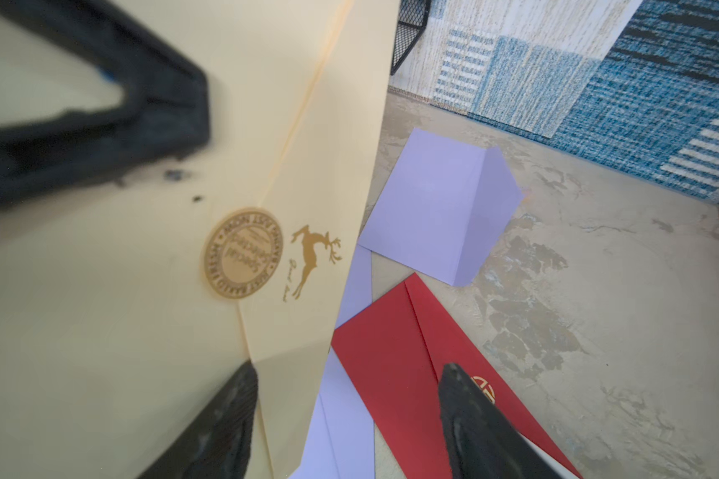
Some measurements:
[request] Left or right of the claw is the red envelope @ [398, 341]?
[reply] Right
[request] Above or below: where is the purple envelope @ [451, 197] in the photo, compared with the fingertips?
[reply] Above
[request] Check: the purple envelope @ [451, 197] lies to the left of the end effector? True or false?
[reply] False
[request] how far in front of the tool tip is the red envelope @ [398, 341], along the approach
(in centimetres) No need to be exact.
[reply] ~13 centimetres
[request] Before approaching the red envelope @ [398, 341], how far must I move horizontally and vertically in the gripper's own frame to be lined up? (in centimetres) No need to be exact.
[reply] Right 4 centimetres / down 12 centimetres
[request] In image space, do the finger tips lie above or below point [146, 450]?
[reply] Above
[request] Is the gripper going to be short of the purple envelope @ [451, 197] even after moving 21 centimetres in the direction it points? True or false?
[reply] True
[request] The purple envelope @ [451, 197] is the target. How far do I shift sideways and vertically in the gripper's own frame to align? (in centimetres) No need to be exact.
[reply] Right 13 centimetres / down 5 centimetres
